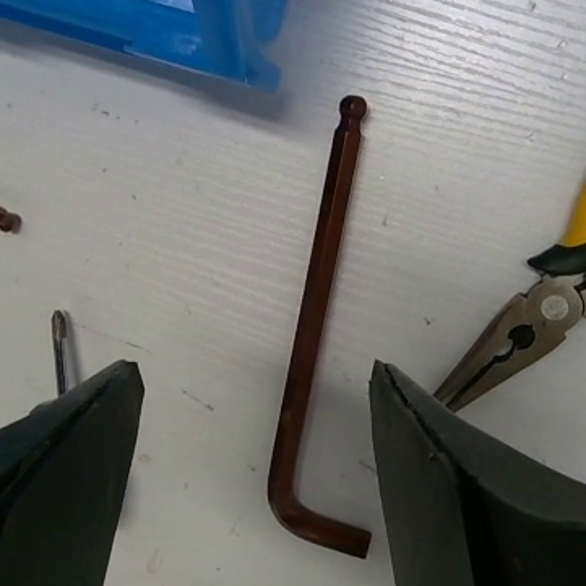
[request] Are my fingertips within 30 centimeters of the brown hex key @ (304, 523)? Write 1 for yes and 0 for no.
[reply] 1
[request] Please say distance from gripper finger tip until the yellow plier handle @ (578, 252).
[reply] 129 millimeters
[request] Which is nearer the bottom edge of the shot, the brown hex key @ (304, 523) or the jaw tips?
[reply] the brown hex key @ (304, 523)
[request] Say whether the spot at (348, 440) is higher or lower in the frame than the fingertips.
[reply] lower
